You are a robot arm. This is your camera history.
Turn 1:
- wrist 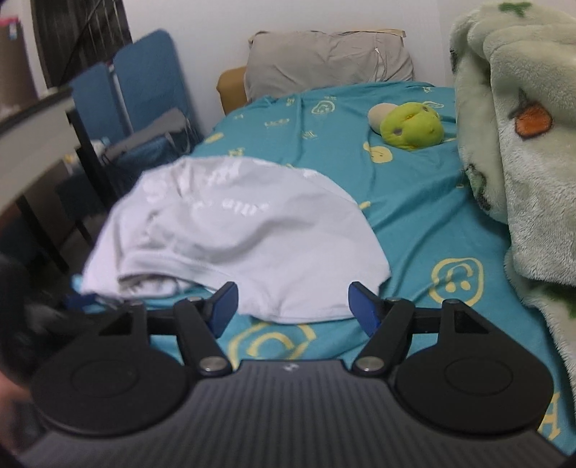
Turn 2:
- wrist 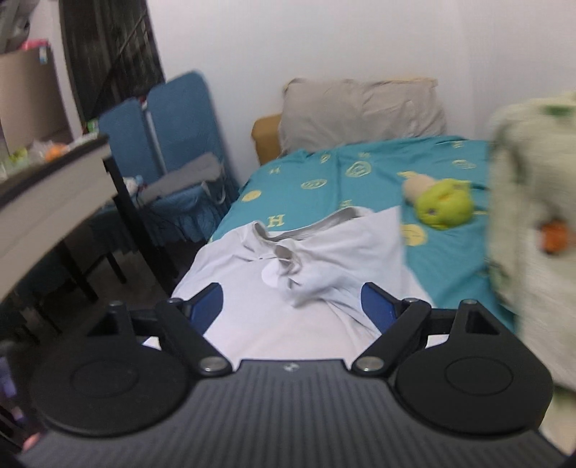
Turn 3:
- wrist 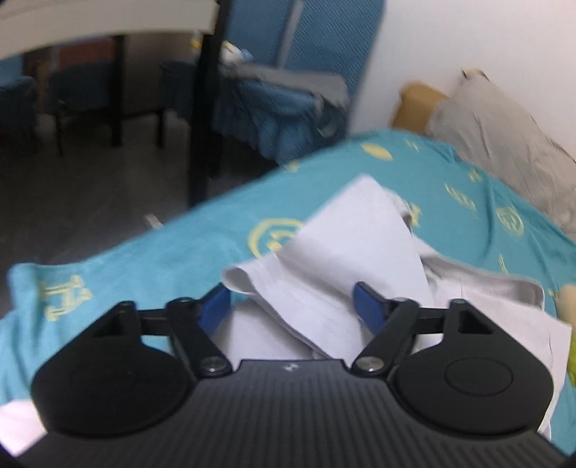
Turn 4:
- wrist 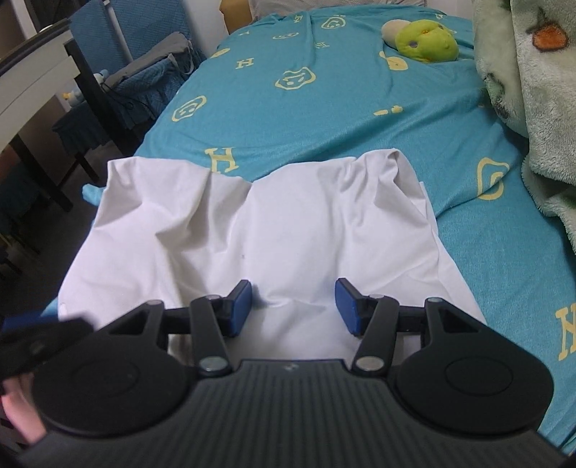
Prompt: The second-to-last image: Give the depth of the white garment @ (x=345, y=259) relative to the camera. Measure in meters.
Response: 0.156 m.

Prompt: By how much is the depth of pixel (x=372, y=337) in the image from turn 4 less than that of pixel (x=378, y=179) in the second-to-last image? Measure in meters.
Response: 0.367 m.

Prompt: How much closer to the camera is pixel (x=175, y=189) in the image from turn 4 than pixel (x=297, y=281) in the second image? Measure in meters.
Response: 0.204 m.

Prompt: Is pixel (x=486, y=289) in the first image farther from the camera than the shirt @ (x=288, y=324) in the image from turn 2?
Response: No.

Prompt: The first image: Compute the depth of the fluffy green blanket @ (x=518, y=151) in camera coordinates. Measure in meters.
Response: 0.184 m.

